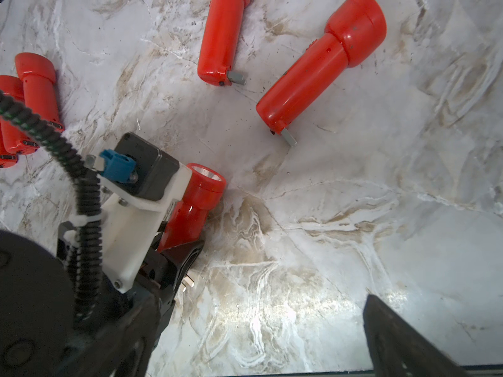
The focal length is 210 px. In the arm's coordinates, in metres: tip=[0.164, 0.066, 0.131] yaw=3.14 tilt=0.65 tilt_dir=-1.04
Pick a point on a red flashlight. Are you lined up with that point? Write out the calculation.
Red flashlight: at (207, 185)
Going straight down, the gripper lands at: (305, 252)
Offset right in the image: about -0.088 m
Offset up in the image: about 0.061 m
Image right, in the arm's axes = (cos(yaw), sin(yaw)) = (cos(3.14), sin(3.14)) = (-1.000, 0.002)
Image up, in the arm's axes = (-sin(yaw), cos(yaw)) = (-0.002, -1.000)
Move = offset right * image right + offset up * image up = -0.088 * (-1.000, 0.002) + 0.061 * (-0.002, -1.000) = (0.088, -0.061) m
Goal = tip + move = (0.164, 0.066) + (0.088, -0.061) = (0.252, 0.005) m
Distance to move = sqrt(0.088^2 + (-0.061)^2) = 0.107 m
Lined up (within 0.02 m)? 0.107 >= 0.02, so no
